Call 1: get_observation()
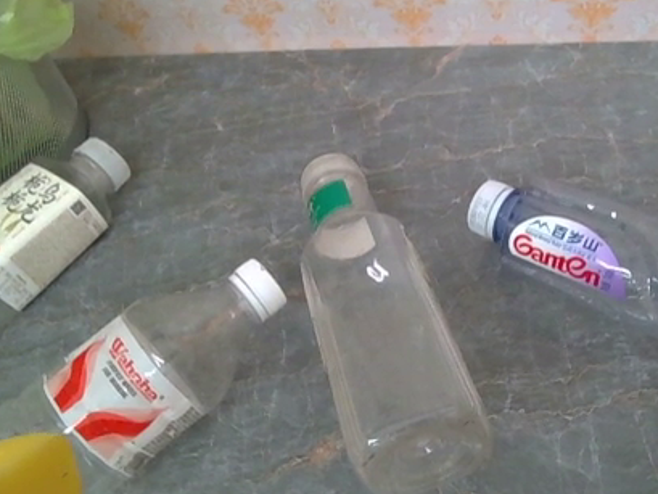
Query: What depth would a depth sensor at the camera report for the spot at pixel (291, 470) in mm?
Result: approximately 321 millimeters
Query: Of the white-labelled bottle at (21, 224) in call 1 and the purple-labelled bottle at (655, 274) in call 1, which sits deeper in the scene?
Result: the white-labelled bottle
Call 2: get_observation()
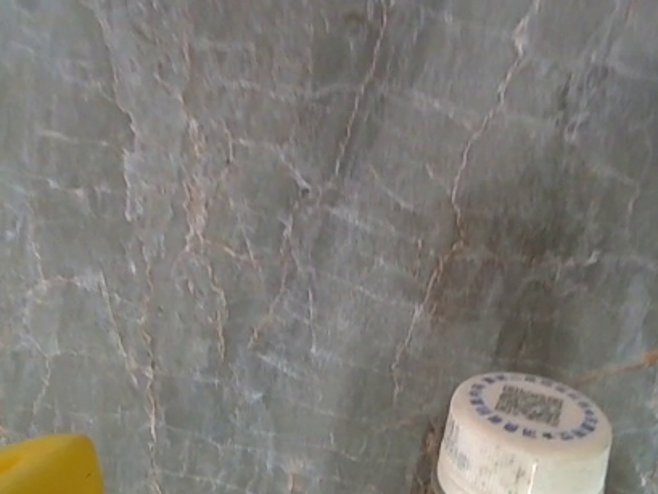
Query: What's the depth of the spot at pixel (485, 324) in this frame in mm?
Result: approximately 149 millimeters
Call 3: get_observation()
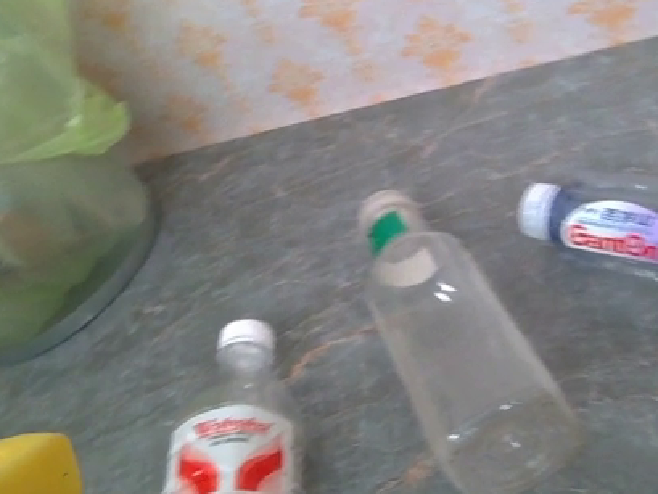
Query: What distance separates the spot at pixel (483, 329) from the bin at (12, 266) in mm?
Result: approximately 377 millimeters
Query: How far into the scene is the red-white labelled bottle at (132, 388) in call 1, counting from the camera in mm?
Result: approximately 308 millimeters
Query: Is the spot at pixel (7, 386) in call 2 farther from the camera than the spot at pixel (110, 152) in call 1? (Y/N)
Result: N
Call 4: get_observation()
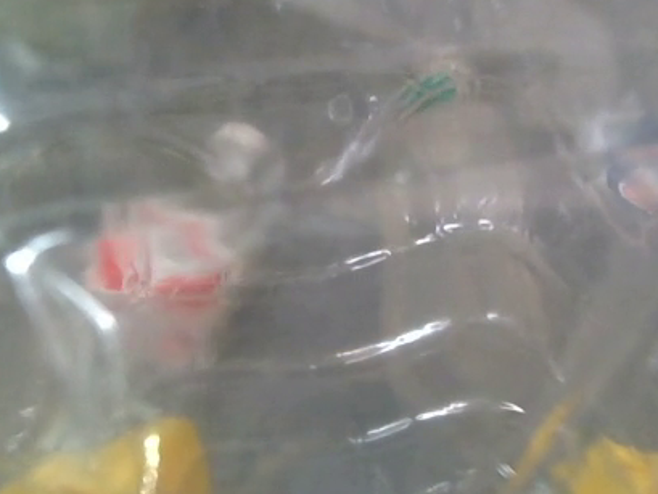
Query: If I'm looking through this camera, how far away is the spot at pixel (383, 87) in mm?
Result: approximately 480 millimeters
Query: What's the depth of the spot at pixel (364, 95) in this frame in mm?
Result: approximately 478 millimeters
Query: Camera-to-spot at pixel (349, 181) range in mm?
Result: approximately 430 millimeters
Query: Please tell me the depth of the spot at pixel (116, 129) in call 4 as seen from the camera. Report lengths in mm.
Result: approximately 469 millimeters
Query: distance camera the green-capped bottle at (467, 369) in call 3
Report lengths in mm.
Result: approximately 270 millimeters
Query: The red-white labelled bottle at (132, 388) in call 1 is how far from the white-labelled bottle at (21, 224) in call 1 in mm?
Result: approximately 178 millimeters
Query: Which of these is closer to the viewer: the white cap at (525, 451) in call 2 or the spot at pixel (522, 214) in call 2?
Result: the white cap at (525, 451) in call 2
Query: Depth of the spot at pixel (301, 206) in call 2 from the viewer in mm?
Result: approximately 163 millimeters
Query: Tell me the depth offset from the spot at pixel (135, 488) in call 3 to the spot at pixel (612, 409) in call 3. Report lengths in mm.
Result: approximately -112 millimeters
